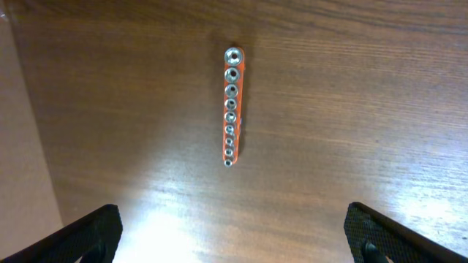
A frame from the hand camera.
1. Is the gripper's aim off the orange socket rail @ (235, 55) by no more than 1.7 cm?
nope
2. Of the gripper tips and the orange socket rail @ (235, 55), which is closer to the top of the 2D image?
the orange socket rail @ (235, 55)
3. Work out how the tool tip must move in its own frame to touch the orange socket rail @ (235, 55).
0.1 cm right / 3.9 cm up / 15.5 cm forward
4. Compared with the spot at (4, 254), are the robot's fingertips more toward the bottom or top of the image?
top
